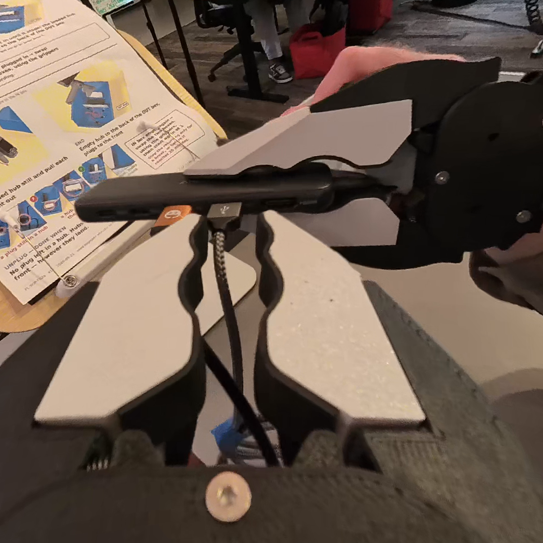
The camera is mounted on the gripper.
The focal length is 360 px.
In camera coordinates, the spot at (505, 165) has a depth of 160 millimetres.
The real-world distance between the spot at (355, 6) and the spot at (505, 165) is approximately 3710 millimetres.
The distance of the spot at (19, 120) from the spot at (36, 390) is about 392 millimetres.
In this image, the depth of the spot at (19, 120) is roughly 335 millimetres.
